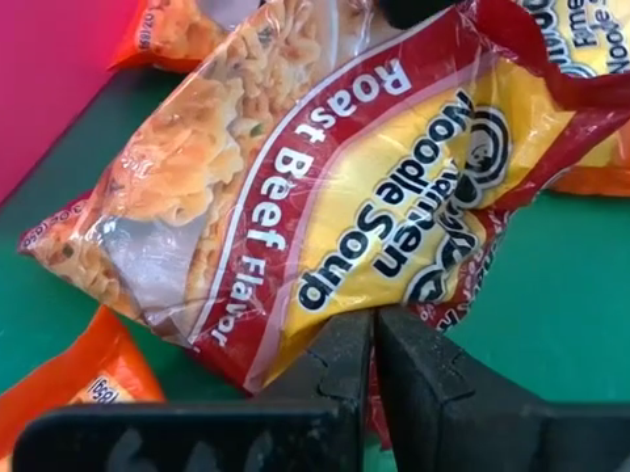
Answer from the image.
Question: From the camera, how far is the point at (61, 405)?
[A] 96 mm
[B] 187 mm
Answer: [A] 96 mm

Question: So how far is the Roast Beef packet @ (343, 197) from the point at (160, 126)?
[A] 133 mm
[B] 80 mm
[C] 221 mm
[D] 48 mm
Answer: [D] 48 mm

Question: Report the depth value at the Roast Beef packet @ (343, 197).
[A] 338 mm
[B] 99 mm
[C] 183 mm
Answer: [B] 99 mm

